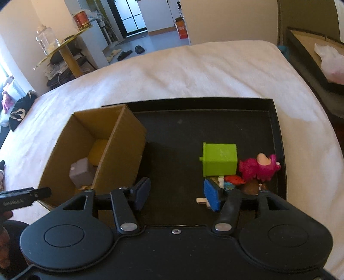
- Camera-to-spot at pixel x=68, y=37 range?
A: 2259 millimetres B: 1153 millimetres
- B
- Need the farther of the yellow-legged side table @ x=62, y=51 and the small toys @ x=233, y=180 from the camera.
A: the small toys B: the yellow-legged side table
- B
- I want to know how far the spot at pixel x=134, y=135 is from the camera.
A: 352 millimetres B: 690 millimetres C: 251 millimetres D: 493 millimetres
- C
